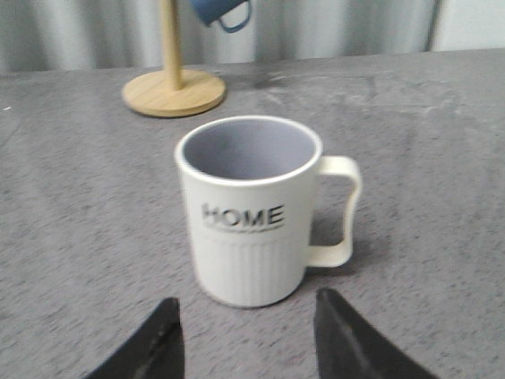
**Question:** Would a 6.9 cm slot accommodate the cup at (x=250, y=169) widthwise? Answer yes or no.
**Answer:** No

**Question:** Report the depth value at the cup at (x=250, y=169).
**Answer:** 31 cm

